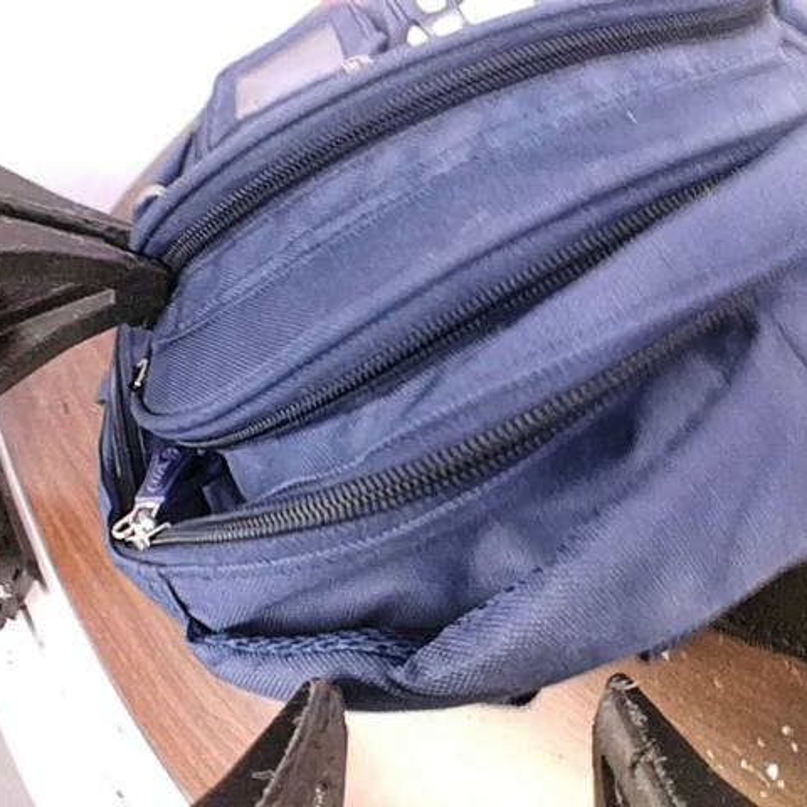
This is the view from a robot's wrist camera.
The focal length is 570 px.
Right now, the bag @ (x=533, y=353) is 6.7cm from the gripper tips.
